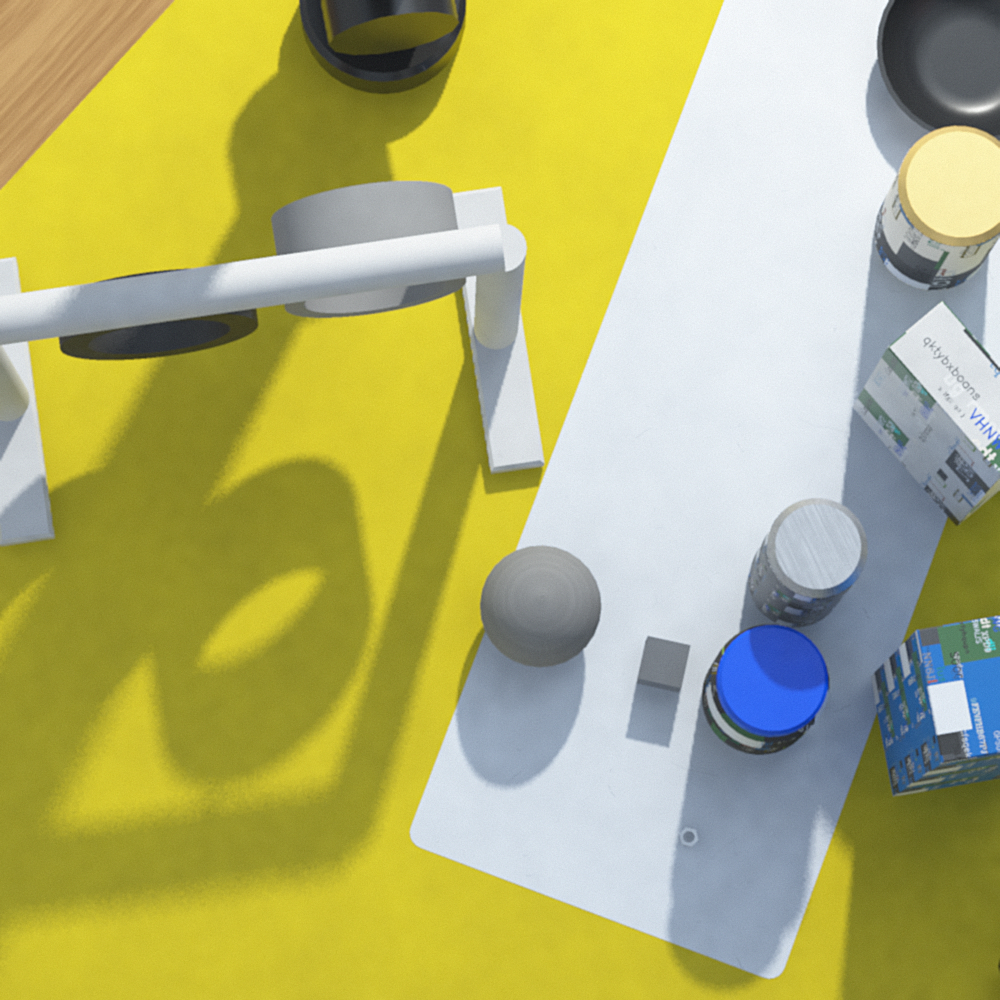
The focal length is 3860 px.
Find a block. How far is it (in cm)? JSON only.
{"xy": [663, 664], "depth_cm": 212.0}
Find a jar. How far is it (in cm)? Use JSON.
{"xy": [765, 689], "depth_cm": 204.5}
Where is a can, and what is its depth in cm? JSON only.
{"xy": [942, 209], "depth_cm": 206.2}
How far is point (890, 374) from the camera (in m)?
2.034
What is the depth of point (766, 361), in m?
2.172
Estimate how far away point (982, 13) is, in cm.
220.1
